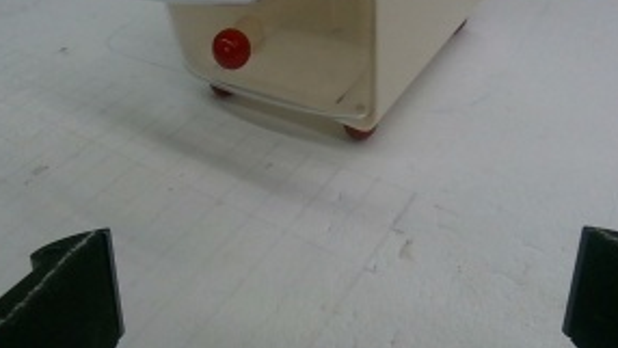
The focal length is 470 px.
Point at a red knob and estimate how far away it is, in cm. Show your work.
Position in the image: (232, 46)
Edges: (231, 29), (231, 68)
Apparent size = 68 − 29 = 39 px
True size ≈ 1.6 cm
Distance = focal length × true size / apparent size = 470 × 1.6 / 39 = 19.3 cm
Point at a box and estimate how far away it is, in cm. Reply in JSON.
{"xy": [342, 42], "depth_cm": 19.4}
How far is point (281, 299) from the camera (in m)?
0.182
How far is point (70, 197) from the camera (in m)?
0.236
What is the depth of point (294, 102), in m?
0.231
